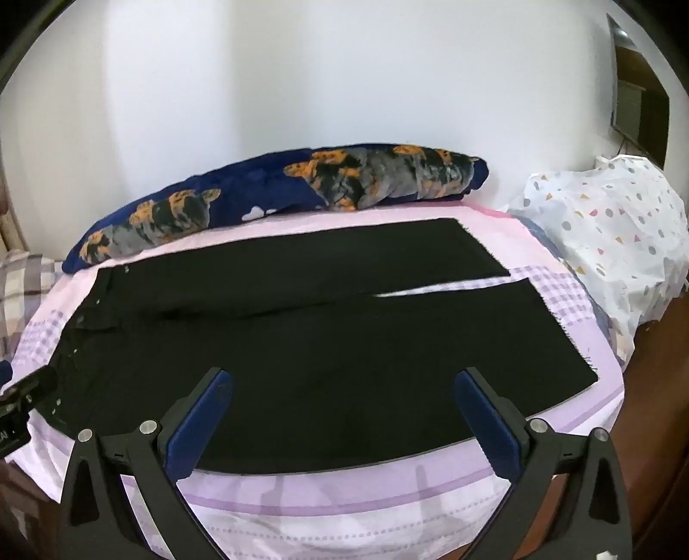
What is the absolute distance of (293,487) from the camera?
16.6cm

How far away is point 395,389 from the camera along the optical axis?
232mm

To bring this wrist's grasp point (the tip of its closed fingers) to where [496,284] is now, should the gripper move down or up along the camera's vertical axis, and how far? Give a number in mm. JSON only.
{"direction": "up", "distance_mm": 49}

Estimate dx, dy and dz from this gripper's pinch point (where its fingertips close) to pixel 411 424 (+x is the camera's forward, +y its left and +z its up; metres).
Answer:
(0.075, -0.058, -0.077)

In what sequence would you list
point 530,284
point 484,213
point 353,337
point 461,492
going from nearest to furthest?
point 461,492
point 353,337
point 530,284
point 484,213

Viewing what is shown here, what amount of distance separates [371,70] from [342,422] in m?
0.668

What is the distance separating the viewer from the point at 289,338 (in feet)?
0.938

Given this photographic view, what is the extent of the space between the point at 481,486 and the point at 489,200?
0.792 meters

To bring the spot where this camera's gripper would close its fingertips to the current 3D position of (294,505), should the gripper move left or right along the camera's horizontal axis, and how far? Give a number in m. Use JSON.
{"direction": "left", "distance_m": 0.038}

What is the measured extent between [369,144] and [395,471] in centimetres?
54.9

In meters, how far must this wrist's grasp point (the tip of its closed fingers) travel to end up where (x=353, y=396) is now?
0.116

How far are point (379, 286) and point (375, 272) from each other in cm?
3.2

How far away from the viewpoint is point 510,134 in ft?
1.835

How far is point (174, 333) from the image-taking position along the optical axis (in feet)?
0.957

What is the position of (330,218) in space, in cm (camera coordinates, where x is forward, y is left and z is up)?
(51.2, 2.4, 14.8)

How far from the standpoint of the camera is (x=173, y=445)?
0.058 meters

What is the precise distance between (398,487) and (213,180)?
574 millimetres

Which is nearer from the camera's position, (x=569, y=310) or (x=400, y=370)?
(x=400, y=370)

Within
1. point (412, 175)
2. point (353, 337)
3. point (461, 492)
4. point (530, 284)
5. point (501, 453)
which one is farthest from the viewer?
point (412, 175)

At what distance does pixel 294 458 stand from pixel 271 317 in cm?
17.2

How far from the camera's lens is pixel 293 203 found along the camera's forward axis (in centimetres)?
50.3

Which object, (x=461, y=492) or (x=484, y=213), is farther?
(x=484, y=213)

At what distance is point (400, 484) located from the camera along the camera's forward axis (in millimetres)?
165

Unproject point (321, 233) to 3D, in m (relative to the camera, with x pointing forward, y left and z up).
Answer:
(0.465, 0.037, 0.106)

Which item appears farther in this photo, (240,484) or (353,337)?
(353,337)

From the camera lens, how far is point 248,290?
0.350m

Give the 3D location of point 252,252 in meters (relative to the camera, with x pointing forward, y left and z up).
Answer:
(0.427, 0.151, 0.069)
